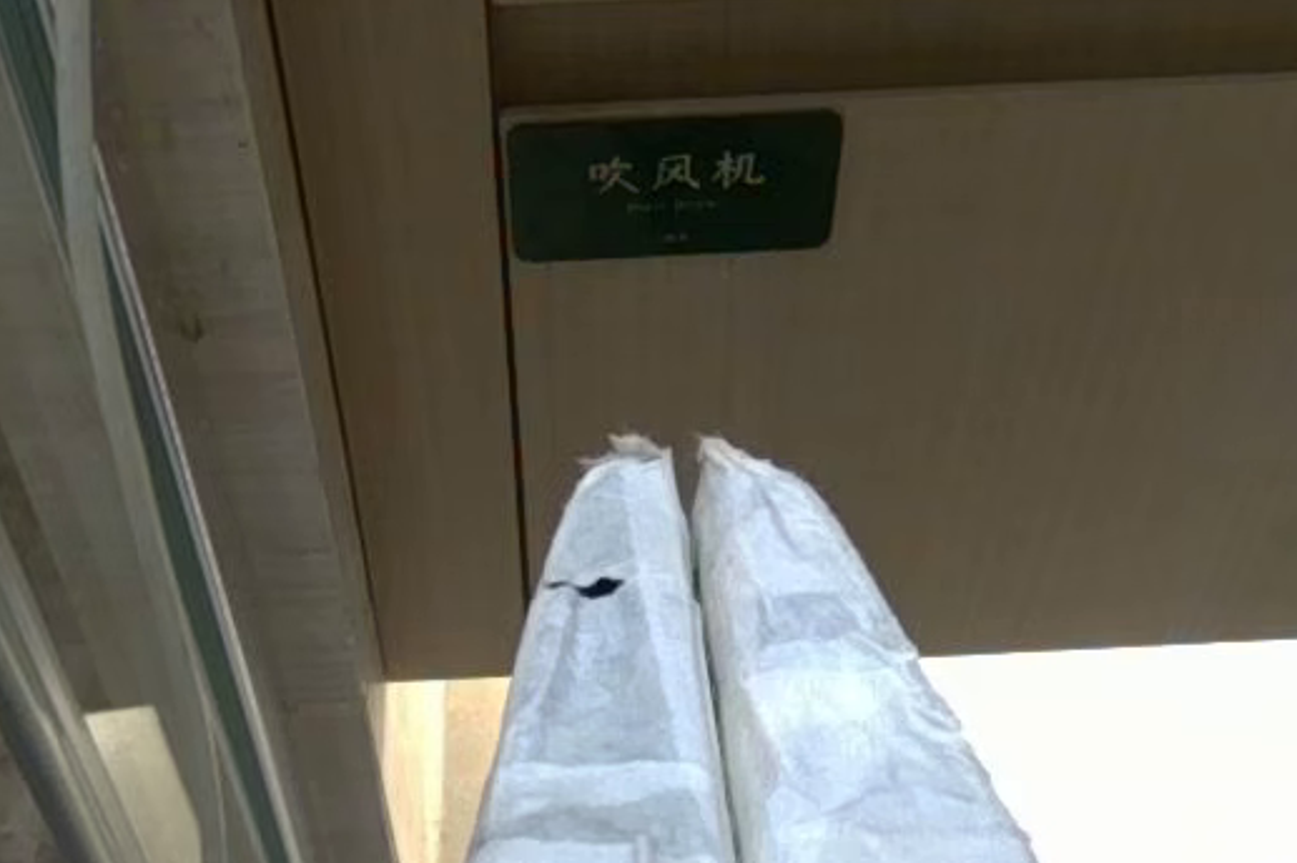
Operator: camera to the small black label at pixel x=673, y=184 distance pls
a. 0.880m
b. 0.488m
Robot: b. 0.488m
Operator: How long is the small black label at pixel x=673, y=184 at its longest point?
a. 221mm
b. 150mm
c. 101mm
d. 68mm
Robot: c. 101mm
